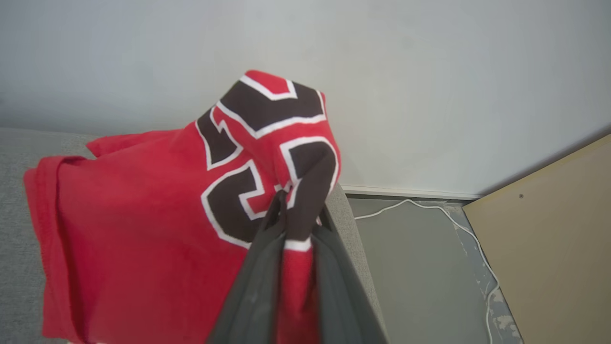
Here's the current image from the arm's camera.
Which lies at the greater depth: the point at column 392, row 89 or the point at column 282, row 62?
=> The point at column 392, row 89.
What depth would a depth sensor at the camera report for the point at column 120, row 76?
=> About 32.3 cm.
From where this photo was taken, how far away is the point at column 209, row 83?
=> About 35.7 cm.
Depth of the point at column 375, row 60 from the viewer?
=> About 35.8 cm.
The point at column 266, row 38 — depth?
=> About 31.5 cm.
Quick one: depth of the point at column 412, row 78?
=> About 40.1 cm.
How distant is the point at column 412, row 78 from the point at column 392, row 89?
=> About 3.6 cm.
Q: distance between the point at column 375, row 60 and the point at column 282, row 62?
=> About 14.3 cm.
